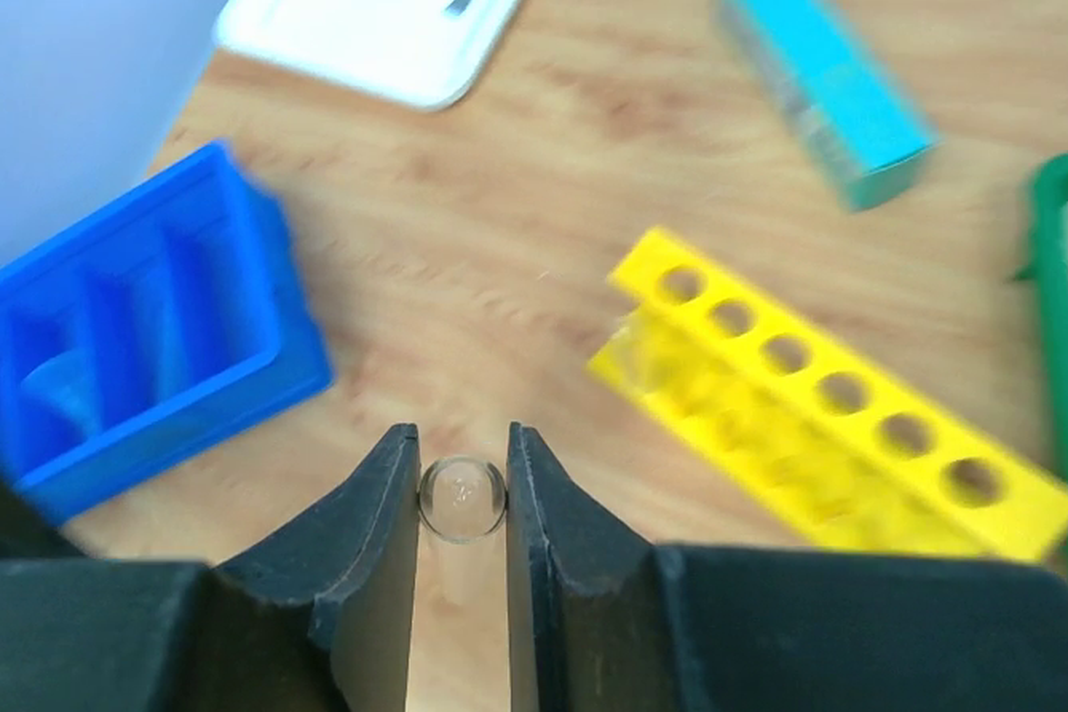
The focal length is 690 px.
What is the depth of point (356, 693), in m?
0.06
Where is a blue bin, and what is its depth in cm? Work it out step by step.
Location: (134, 342)
Endpoints: (44, 243), (159, 470)
Span in pixels = sqrt((159 - 44)**2 + (470 - 243)**2) = 254 px
Physical span ~ 20.8 cm
Depth = focal length * physical span / span in pixels = 690 * 20.8 / 254 = 56.5 cm
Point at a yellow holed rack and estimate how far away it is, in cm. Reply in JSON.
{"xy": [929, 466], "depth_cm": 30.6}
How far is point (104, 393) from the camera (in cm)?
53.1
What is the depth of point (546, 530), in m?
0.09
